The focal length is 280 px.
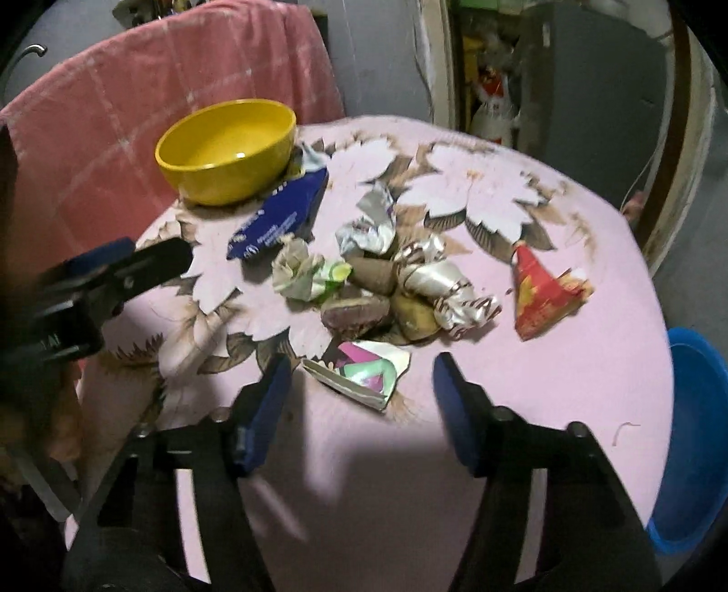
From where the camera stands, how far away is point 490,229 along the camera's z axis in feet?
0.565

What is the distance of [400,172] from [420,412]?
0.180 metres

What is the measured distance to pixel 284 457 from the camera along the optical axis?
0.104 m

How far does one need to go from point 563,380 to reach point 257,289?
0.186 m

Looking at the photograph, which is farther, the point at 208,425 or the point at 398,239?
the point at 398,239

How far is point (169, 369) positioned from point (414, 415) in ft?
0.454

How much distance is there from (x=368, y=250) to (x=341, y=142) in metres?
0.160

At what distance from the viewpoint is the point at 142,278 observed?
88 mm

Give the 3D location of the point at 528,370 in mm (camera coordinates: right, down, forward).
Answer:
(84, 40, 117)

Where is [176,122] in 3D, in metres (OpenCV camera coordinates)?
(-0.209, -0.192, 0.227)

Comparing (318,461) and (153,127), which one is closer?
(318,461)

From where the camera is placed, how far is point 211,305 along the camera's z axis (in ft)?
0.532

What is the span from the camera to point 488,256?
0.164m

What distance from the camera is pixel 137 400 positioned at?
0.122m

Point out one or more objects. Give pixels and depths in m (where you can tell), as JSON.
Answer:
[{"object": "pink flowered cloth", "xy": [569, 364], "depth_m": 0.112}, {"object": "crumpled green-white wrapper", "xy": [310, 271], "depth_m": 0.149}, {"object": "blue basin", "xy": [696, 437]}, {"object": "red packet", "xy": [542, 292], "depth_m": 0.117}, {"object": "silver foil wrapper", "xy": [371, 223], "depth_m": 0.177}, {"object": "empty yellow bowl", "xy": [228, 150], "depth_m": 0.266}]

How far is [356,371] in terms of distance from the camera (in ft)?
0.419

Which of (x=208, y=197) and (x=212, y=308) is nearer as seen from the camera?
(x=212, y=308)

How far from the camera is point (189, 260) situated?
0.115 meters
